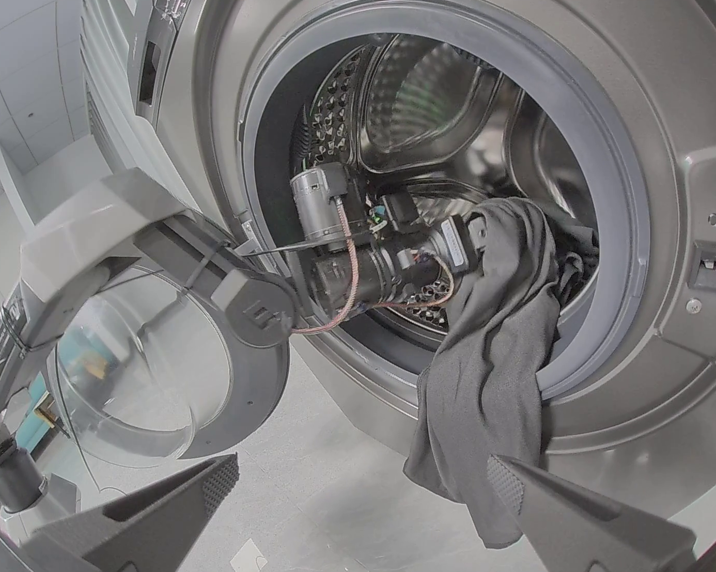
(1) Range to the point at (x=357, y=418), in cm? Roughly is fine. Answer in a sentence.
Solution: The point at (x=357, y=418) appears at a camera distance of 54 cm.
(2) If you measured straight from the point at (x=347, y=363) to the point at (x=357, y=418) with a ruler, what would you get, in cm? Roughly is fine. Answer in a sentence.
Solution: Measured point to point, the point at (x=347, y=363) and the point at (x=357, y=418) are 24 cm apart.
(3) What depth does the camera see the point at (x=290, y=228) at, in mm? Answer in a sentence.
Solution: The distance between the lens and the point at (x=290, y=228) is 293 mm.
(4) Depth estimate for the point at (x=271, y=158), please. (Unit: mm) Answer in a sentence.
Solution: From where the picture was taken, the point at (x=271, y=158) is about 228 mm away.
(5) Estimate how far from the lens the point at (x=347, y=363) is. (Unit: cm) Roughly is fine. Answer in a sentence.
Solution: The point at (x=347, y=363) appears at a camera distance of 37 cm.
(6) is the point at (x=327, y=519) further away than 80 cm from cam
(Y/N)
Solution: N
